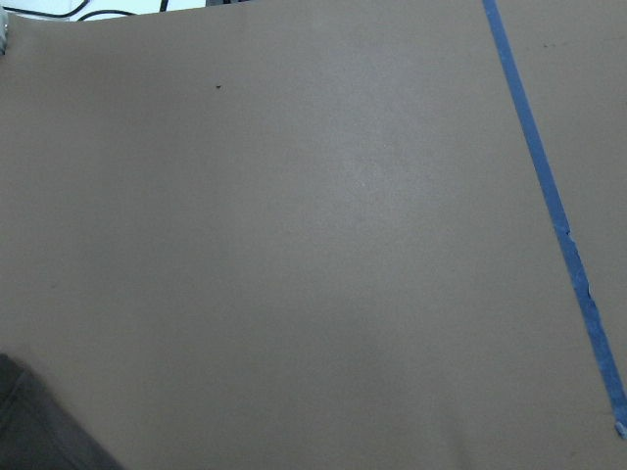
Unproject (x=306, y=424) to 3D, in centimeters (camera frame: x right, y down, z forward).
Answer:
(-0.5, 10.8, 25.6)

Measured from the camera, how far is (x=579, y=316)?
27.4 centimetres

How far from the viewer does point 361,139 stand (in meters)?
0.319

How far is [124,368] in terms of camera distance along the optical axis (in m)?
0.268

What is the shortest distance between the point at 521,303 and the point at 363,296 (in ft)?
0.317

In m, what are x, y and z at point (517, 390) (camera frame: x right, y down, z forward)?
(0.117, 0.090, 0.260)

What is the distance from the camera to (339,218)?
299 millimetres

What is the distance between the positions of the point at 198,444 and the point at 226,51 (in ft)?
0.898

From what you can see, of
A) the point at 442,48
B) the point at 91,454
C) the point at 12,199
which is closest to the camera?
the point at 91,454

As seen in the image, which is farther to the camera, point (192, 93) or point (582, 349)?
point (192, 93)

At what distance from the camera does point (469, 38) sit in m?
0.348

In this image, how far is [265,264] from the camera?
28.9 cm

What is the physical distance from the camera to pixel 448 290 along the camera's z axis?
0.281 m

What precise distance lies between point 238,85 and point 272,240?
125 mm

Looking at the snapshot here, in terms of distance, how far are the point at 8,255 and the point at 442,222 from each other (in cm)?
28.3

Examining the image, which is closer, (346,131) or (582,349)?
(582,349)

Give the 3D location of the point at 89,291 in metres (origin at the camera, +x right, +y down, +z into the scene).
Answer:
(-0.141, 0.036, 0.284)

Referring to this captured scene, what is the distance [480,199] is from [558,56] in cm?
13.9

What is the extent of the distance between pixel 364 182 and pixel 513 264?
10.9 centimetres

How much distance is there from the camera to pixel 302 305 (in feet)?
0.916

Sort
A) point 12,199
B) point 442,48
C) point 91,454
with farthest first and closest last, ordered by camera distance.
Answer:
point 442,48, point 12,199, point 91,454

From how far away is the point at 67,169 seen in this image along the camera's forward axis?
31.4 cm

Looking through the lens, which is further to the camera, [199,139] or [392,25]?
[392,25]
